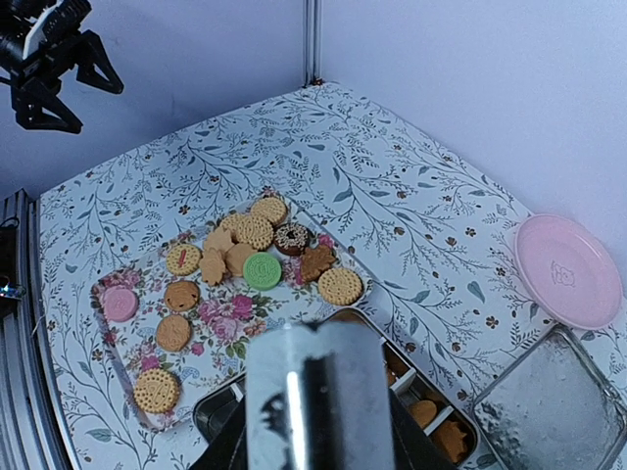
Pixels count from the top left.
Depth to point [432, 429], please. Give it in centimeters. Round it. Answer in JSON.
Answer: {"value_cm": 23}
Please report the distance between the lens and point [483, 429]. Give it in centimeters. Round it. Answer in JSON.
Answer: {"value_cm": 26}
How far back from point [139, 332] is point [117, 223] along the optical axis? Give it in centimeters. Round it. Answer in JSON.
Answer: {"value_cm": 11}
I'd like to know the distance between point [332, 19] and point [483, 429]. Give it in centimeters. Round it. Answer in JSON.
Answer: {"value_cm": 79}
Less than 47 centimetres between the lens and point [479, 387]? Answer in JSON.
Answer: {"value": true}
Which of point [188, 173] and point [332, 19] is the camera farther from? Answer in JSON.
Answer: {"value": "point [332, 19]"}
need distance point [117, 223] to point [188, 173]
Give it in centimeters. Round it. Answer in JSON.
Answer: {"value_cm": 14}
